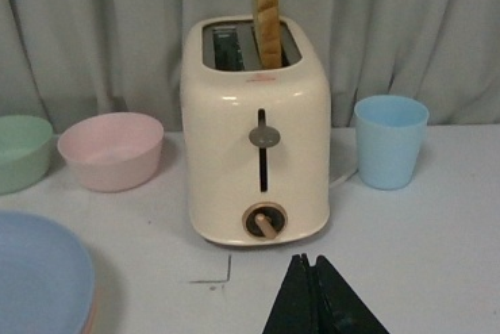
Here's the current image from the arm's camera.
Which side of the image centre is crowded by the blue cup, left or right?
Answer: right
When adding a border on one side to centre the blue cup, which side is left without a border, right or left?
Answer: left
